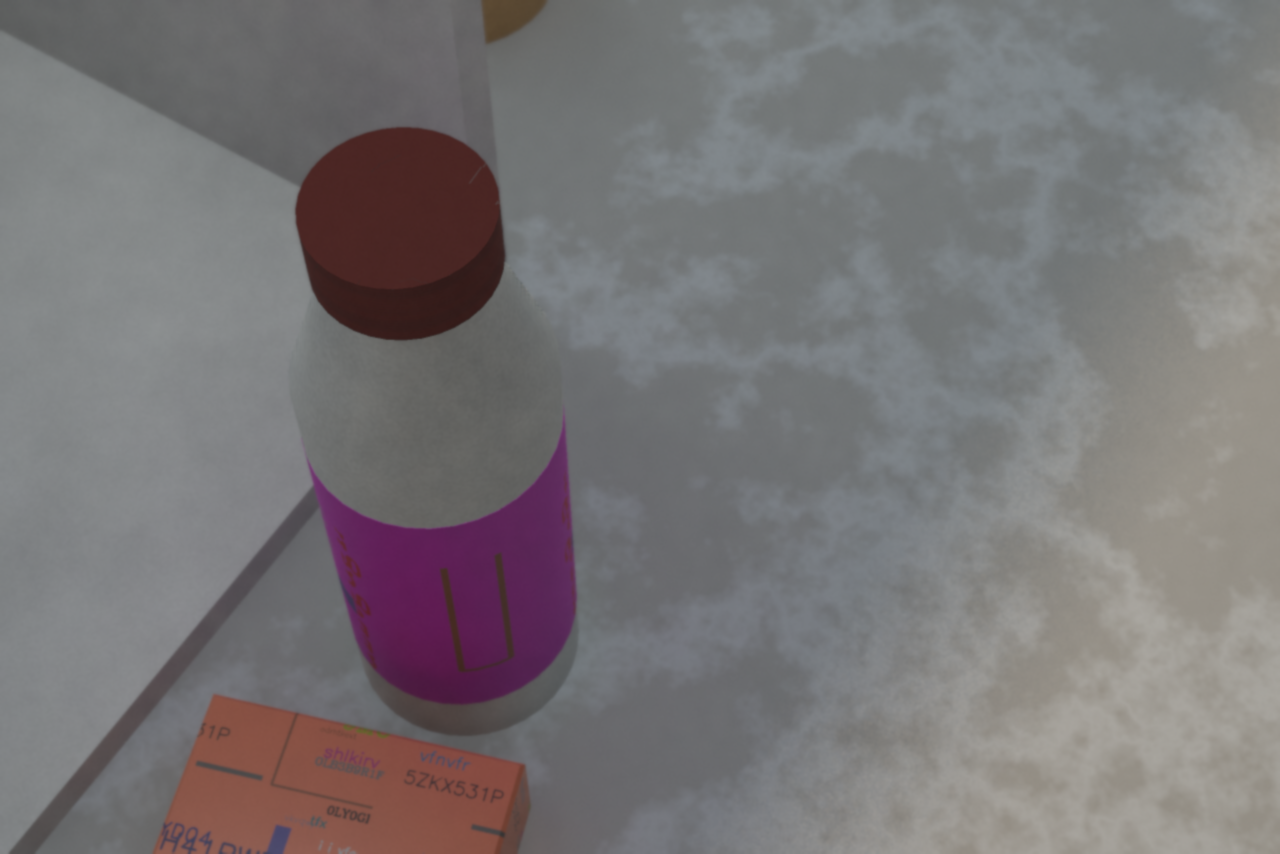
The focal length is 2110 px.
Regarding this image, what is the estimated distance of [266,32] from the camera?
1.426 feet

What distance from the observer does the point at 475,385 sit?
0.325 m

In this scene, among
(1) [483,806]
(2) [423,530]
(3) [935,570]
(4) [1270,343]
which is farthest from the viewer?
(4) [1270,343]

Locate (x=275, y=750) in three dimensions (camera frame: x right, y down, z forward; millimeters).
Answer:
(-68, 60, 391)

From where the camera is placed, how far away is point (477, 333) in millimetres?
320

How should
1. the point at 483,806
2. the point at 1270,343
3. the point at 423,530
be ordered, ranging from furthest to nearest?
the point at 1270,343 → the point at 483,806 → the point at 423,530

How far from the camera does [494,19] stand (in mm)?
507

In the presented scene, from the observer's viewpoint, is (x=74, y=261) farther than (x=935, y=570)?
Yes

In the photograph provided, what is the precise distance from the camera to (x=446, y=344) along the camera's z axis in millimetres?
318

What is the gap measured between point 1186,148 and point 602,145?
0.137 metres

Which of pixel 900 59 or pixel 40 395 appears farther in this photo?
pixel 900 59

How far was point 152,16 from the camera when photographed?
457 mm

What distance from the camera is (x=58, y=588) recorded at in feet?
1.391

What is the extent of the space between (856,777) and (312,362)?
0.147 metres

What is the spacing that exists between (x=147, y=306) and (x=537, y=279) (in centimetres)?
8.6

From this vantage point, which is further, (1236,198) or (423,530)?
(1236,198)

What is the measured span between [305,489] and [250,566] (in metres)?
0.020

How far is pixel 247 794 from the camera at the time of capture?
38.6 centimetres

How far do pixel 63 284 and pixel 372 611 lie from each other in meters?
0.132

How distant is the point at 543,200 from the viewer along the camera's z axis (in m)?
0.487

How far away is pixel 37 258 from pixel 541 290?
4.40 inches

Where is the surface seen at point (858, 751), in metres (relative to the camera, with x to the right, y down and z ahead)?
(0.043, 0.064, 0.414)

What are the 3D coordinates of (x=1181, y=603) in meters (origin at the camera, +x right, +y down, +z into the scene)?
(0.111, 0.036, 0.431)
